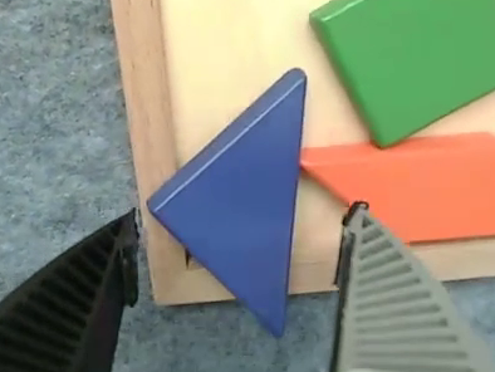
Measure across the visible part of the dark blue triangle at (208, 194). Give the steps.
Actual size ≈ 3.2 cm
Opposite edges: (158, 189), (296, 203)
Size in the image = √((296 − 158)² + (203 − 189)²) = 139 px
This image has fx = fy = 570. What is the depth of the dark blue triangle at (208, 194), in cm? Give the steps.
Depth = focal length × actual size / size in the image = 570 × 3.2 / 139 = 13.1 cm
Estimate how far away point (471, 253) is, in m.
0.143
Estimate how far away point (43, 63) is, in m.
0.135
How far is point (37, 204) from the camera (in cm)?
14.8
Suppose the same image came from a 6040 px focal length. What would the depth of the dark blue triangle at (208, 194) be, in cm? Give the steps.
Depth = focal length × actual size / size in the image = 6040 × 3.2 / 139 = 139.1 cm
